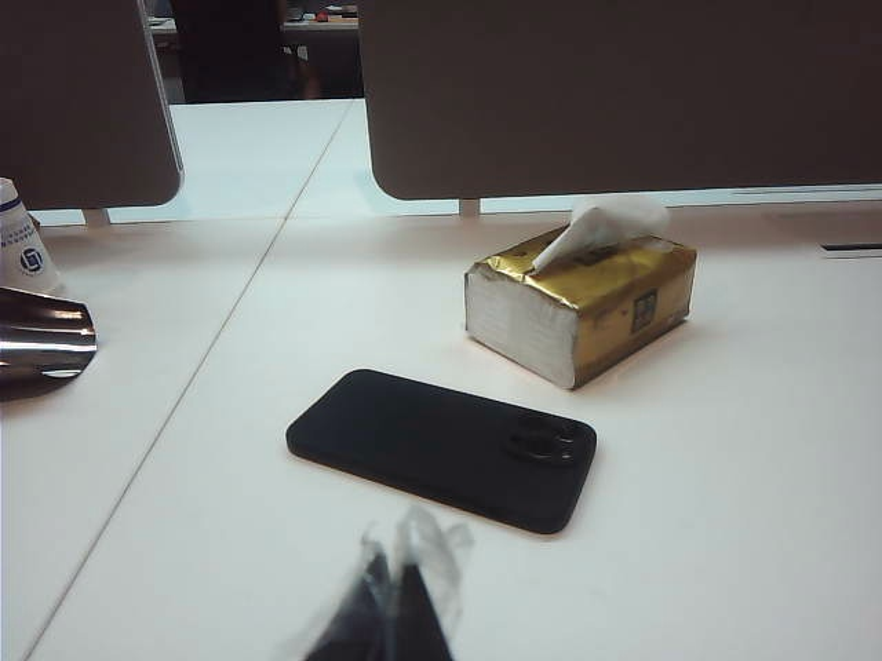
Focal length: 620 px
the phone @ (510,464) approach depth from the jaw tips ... 7.2 inches
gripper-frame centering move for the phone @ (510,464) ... 1.5 inches to the right and 5.4 inches down
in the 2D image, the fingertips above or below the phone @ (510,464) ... below
